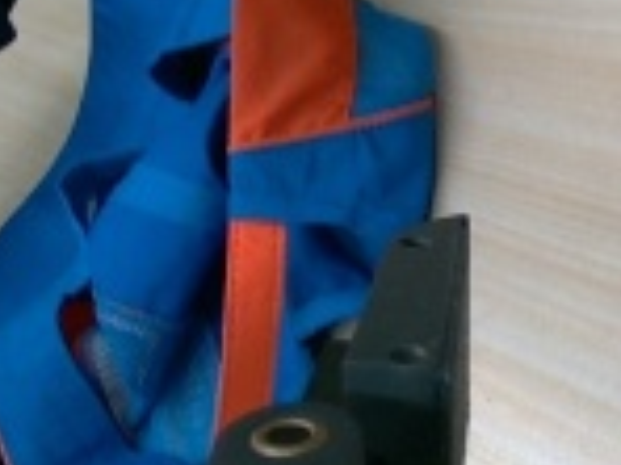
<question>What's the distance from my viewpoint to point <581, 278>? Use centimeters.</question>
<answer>20.9 cm.</answer>
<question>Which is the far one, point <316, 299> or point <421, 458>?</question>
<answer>Point <316, 299>.</answer>
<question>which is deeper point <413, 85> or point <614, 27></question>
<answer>Point <413, 85>.</answer>
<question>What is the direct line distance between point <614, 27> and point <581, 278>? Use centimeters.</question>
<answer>6.8 cm.</answer>
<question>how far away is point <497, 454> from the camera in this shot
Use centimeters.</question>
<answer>21.1 cm.</answer>
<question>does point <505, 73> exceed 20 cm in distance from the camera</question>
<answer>Yes.</answer>
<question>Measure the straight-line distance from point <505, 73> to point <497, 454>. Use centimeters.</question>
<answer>10.5 cm.</answer>
